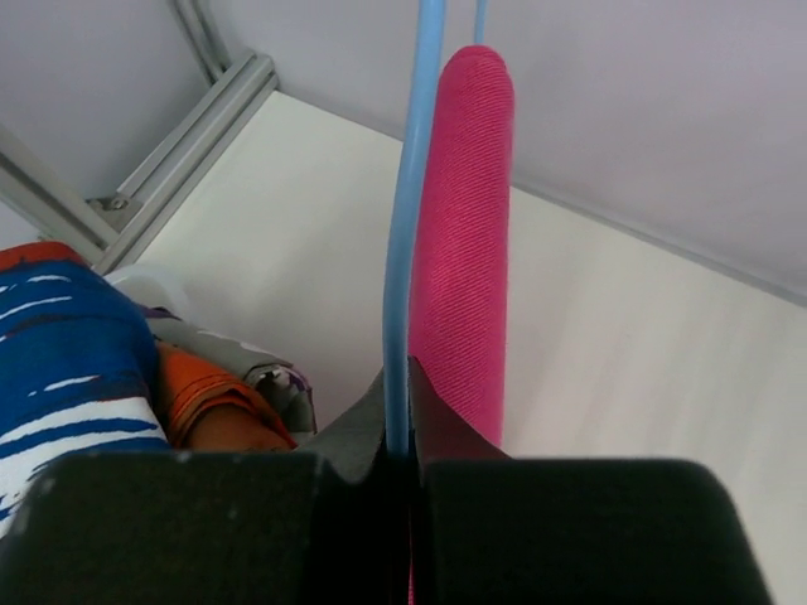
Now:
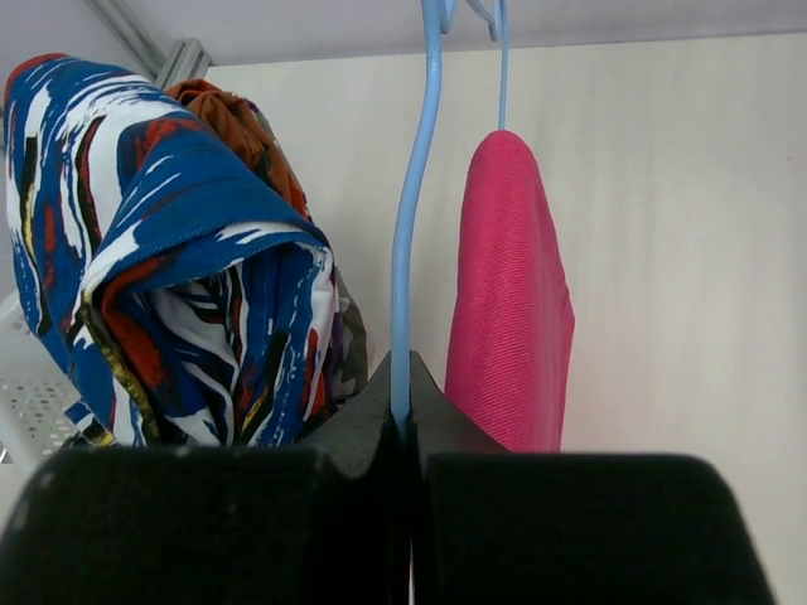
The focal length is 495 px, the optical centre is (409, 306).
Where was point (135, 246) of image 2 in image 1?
out of view
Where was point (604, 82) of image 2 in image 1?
[713, 330]
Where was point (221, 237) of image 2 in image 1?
out of view
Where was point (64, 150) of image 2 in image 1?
out of view
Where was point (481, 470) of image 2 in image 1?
on the gripper
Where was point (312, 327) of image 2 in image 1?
out of view
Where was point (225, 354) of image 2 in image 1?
out of view
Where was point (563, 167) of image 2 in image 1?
[632, 424]
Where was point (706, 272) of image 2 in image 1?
out of view
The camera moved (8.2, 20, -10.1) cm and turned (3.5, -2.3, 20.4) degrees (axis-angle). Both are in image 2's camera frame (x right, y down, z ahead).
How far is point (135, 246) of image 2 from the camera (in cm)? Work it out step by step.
Match in image 1: out of view, so can't triangulate
Depth ≈ 19.2 cm
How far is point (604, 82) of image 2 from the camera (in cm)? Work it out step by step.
Match in image 1: (713, 330)
Lens distortion: small
With the camera's turn undone = (713, 330) rotated by (-3.5, 2.3, -20.4) degrees = (734, 247)
Shift in y = 247 - 82 = 165 px
Pixels from centre = 247 - 306 = -59 px
Depth = (focal length * move down - pixels from centre * move ahead) / shift = (495 * 20 - (-59) * (-10.1)) / 165 = (9900 - 595.9) / 165 = 9304.1 / 165 = 56.4 cm
